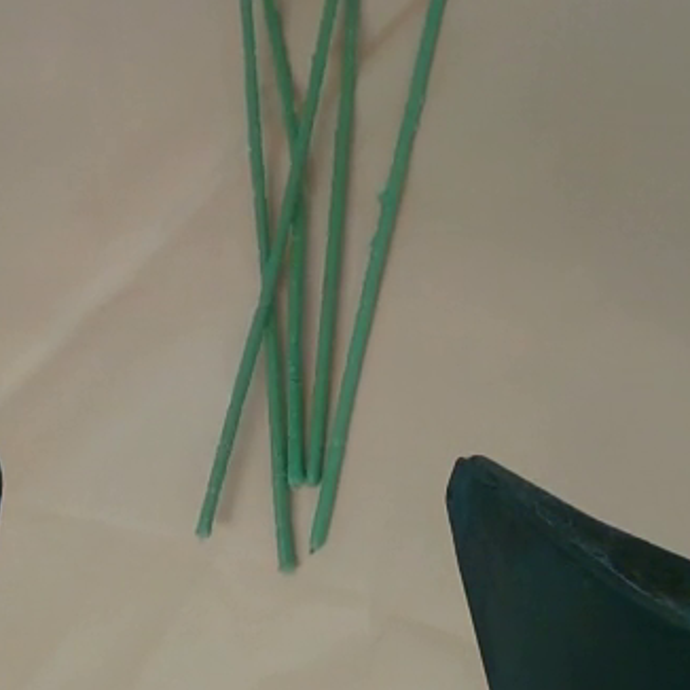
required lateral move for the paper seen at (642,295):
right
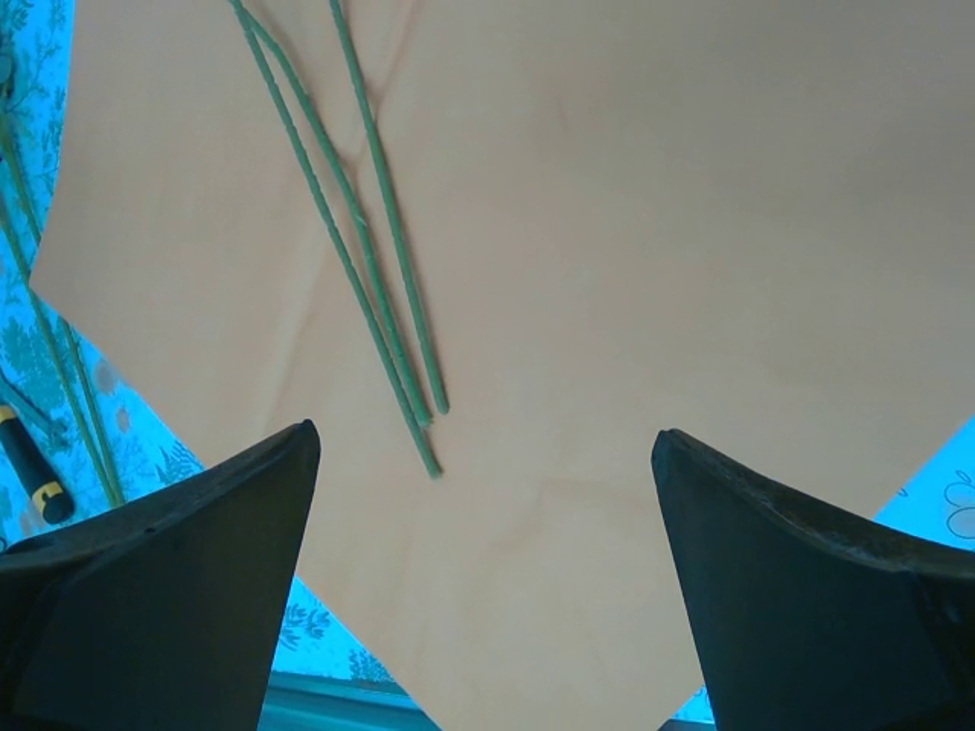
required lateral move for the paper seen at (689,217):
right
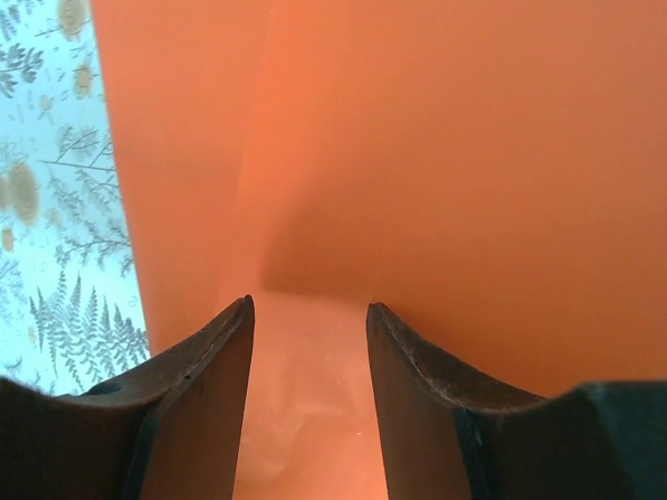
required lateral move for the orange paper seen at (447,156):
right
